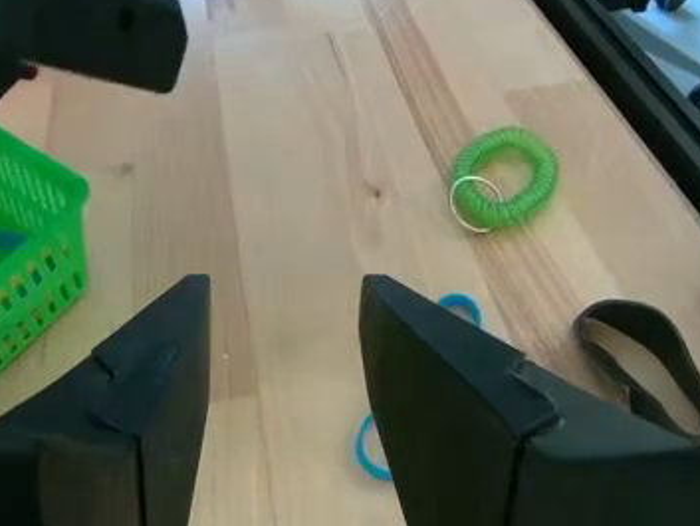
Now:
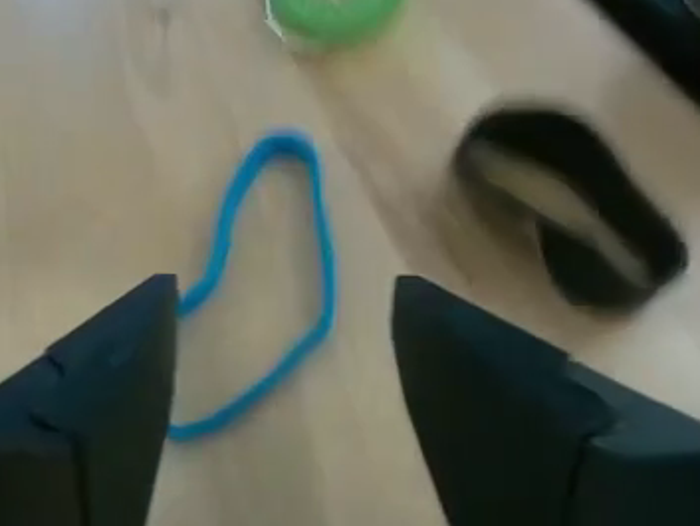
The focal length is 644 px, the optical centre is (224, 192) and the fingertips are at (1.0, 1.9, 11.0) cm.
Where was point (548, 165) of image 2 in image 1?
[640, 344]
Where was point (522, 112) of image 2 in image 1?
[625, 306]
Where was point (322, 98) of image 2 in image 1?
[486, 267]
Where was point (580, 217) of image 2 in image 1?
[657, 383]
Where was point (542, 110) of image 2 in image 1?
[642, 303]
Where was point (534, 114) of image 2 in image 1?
[633, 309]
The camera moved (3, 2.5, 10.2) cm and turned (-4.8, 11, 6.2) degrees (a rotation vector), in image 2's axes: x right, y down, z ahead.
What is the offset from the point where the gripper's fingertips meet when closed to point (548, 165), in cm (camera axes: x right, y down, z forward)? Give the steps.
Match in image 1: (640, 344)
Lens distortion: small
Without the rotation = (640, 344) rotated by (4.8, -11, -6.2) degrees = (488, 242)
Shift in y = 242 - 165 = 77 px
Pixels from centre = 242 - 192 = 50 px
Depth = (focal length × move down - pixels from centre × move ahead) / shift = (644 × 2.5 - 50 × 10.2) / 77 = (1610 - 510) / 77 = 1100 / 77 = 14.3 cm
Right of the camera = (x - centre x) × depth / focal length = (548 - 224) × 14.3 / 644 = 7.2 cm
Down from the camera = (y - centre y) × depth / focal length = (165 - 192) × 14.3 / 644 = -0.6 cm
Offset = (right, down, depth) - fingertips = (7.2, -0.6, 14.3) - (1.0, 1.9, 11.0) = (6.2, -2.5, 3.3) cm
Is that point where the fingertips would close? no
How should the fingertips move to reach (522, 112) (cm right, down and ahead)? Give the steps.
Match in image 1: (625, 306)
Lens distortion: small
Without the rotation = (625, 306) rotated by (4.8, -11, -6.2) degrees = (474, 210)
Shift in y = 210 - 112 = 98 px
Pixels from centre = 210 - 192 = 18 px
Depth = (focal length × move down - pixels from centre × move ahead) / shift = (644 × 2.5 - 18 × 10.2) / 98 = (1610 - 183.6) / 98 = 1426.4 / 98 = 14.6 cm
Right of the camera = (x - centre x) × depth / focal length = (522 - 224) × 14.6 / 644 = 6.8 cm
Down from the camera = (y - centre y) × depth / focal length = (112 - 192) × 14.6 / 644 = -1.8 cm
Offset = (right, down, depth) - fingertips = (6.8, -1.8, 14.6) - (1.0, 1.9, 11.0) = (5.8, -3.7, 3.6) cm
Is that point where the fingertips would close? no
